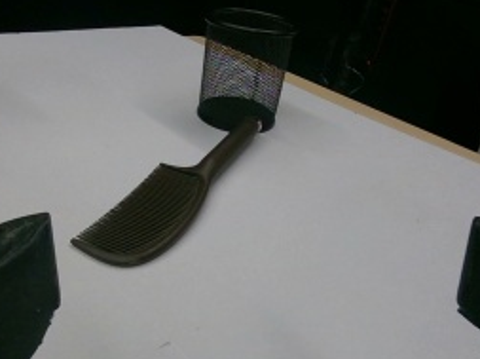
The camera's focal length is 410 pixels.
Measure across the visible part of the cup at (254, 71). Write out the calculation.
True size ~ 7.5 cm
Edges: (204, 66), (283, 74)
Apparent size = sqrt((283 - 204)**2 + (74 - 66)**2) = 79 px
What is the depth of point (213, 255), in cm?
25.8
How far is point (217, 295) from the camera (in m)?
0.23
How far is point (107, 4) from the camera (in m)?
0.97
